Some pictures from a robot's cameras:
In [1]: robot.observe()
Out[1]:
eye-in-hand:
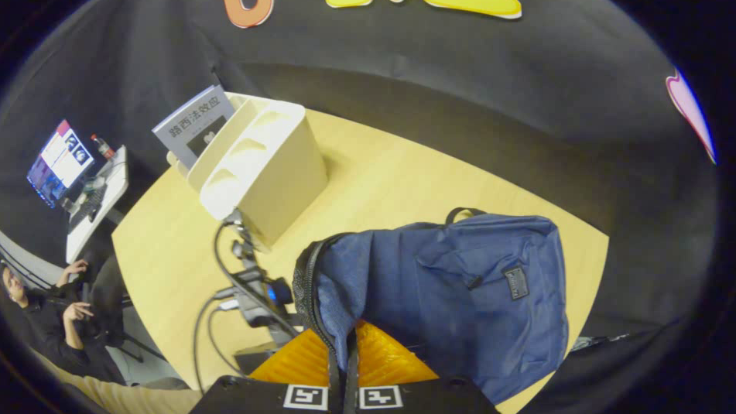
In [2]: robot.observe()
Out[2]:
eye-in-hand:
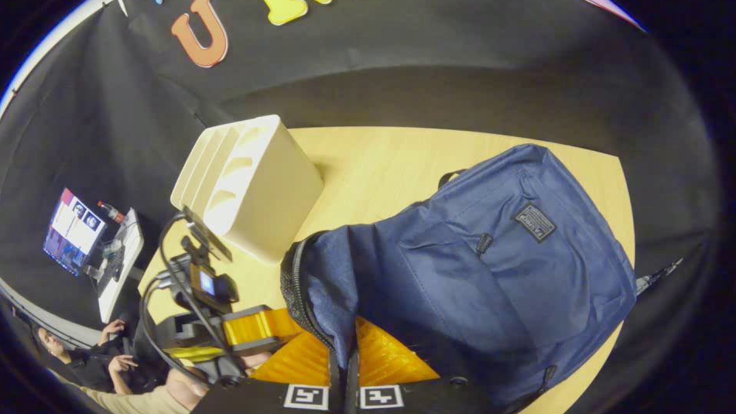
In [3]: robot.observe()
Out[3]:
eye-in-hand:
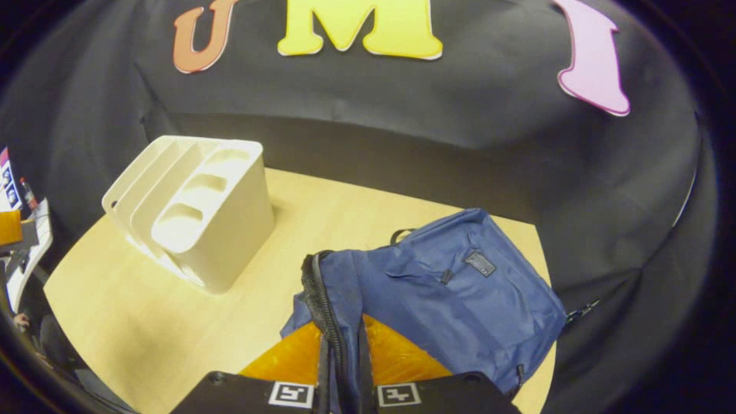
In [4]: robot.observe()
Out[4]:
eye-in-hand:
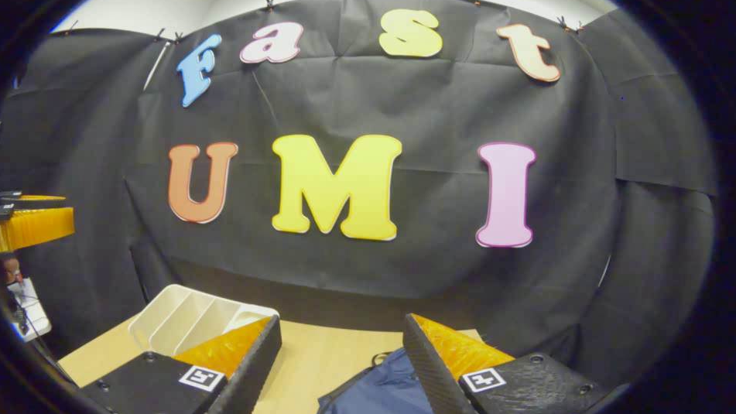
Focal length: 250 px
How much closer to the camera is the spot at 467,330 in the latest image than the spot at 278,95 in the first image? 127 mm
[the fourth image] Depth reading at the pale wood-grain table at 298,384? Around 454 mm
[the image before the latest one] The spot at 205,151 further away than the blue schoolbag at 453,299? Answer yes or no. Yes
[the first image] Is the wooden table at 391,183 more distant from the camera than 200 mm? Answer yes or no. Yes
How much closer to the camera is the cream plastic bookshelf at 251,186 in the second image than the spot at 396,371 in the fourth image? 140 mm
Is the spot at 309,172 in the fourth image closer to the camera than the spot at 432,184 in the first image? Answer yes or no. No
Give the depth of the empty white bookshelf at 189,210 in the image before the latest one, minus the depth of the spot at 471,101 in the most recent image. -294 mm
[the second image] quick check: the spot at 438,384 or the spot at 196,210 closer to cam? The spot at 438,384
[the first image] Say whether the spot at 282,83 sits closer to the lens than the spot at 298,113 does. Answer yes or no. No
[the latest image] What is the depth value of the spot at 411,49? Around 638 mm
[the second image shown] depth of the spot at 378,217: Around 443 mm
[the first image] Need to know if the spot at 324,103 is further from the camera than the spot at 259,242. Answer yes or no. Yes
